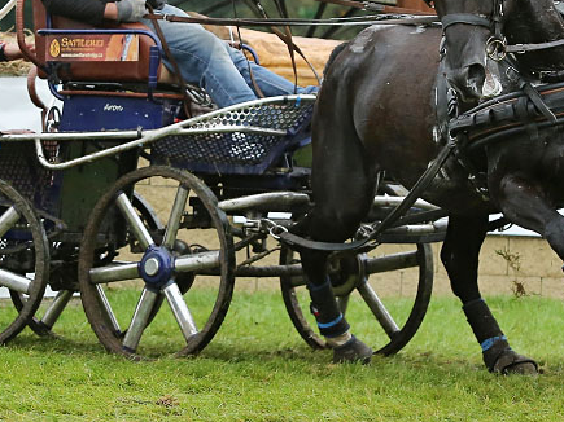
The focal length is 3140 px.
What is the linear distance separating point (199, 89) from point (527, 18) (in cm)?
315

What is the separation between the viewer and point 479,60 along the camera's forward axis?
1178 centimetres

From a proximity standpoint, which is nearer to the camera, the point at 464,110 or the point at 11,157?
the point at 464,110

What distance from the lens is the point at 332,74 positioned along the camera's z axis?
49.1ft

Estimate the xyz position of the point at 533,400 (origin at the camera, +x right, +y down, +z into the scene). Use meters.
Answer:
(1.03, 0.78, 12.88)

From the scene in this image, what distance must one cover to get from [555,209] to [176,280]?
2805 millimetres

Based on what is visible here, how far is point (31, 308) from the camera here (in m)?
15.4

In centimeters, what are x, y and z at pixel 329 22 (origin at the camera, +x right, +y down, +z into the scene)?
(22, -87, 1442)

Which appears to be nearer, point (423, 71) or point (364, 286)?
point (423, 71)

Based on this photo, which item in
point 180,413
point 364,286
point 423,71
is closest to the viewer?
point 180,413

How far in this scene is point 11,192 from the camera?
1547cm

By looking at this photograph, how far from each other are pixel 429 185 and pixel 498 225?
82.4 inches

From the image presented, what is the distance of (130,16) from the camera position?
603 inches

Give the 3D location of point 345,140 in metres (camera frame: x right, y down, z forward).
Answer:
(0.30, -0.33, 14.81)

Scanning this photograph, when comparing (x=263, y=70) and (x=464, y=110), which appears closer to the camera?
(x=464, y=110)

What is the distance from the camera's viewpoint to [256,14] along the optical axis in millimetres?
15852

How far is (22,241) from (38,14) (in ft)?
3.90

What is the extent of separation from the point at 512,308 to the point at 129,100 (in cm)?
653

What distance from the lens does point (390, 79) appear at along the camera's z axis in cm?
1441

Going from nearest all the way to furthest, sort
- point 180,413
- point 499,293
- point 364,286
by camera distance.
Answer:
point 180,413 < point 364,286 < point 499,293

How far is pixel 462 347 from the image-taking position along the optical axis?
17.6m

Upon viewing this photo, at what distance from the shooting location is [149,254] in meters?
15.0

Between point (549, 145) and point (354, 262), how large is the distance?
331 centimetres
